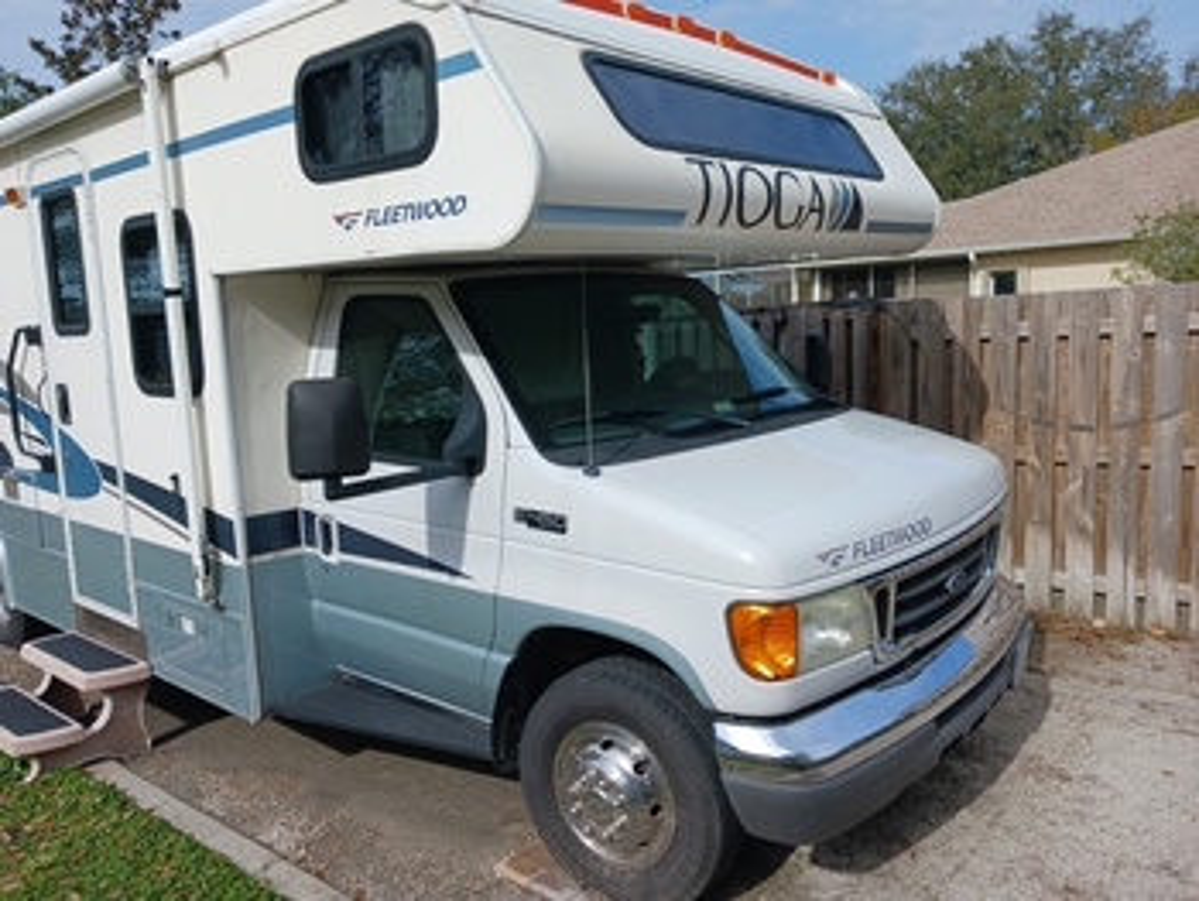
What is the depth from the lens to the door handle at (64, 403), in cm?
449.1
